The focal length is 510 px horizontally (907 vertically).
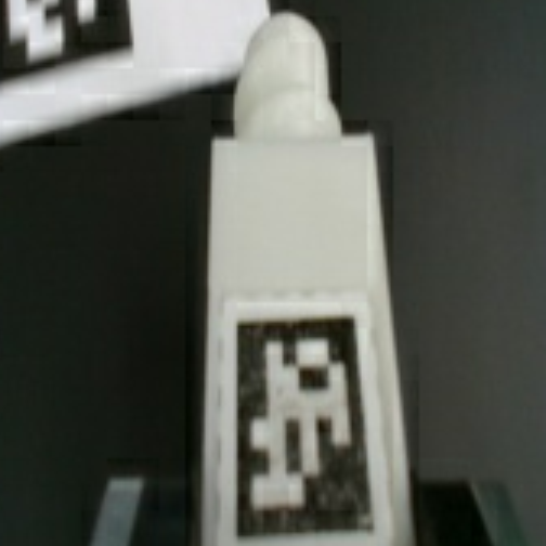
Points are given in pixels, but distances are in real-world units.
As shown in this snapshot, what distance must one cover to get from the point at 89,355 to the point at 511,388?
0.441ft

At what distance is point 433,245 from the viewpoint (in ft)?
0.568

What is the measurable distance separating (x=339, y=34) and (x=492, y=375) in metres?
0.084

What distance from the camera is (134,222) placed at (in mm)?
169

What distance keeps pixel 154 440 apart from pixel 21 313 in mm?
48

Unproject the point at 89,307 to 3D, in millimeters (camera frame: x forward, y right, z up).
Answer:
(164, -59, -6)

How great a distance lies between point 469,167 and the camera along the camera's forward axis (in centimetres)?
17.9

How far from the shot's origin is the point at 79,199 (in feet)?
0.555

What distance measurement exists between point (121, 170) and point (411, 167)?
9.9 centimetres

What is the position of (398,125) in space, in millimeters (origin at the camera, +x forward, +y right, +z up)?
(180, 44, 29)

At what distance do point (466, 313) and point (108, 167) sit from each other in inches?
4.79

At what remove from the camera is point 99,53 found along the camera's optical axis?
178mm

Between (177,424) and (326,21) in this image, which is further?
(326,21)

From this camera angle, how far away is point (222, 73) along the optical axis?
17.9 cm

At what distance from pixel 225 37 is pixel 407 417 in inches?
3.78

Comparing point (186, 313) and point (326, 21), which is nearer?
point (186, 313)

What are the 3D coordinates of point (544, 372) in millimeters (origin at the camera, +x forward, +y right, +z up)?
(168, 88, -18)

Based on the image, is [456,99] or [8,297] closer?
[8,297]

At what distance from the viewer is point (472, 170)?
0.178 meters

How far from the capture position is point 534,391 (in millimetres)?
167

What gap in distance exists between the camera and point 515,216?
0.177m
